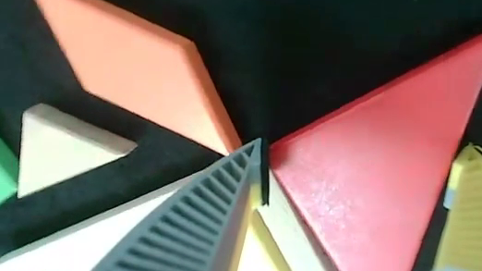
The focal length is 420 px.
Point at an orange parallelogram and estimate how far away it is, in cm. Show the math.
Pixel: (129, 61)
Endpoints: (115, 103), (152, 23)
Size in pixels = sqrt((152 - 115)^2 + (103 - 23)^2) = 88 px
Real size ≈ 2.7 cm
Depth = focal length * real size / size in pixels = 420 * 2.7 / 88 = 12.9 cm
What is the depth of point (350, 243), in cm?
12.7
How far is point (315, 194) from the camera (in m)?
0.121
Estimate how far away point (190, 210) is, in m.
0.094
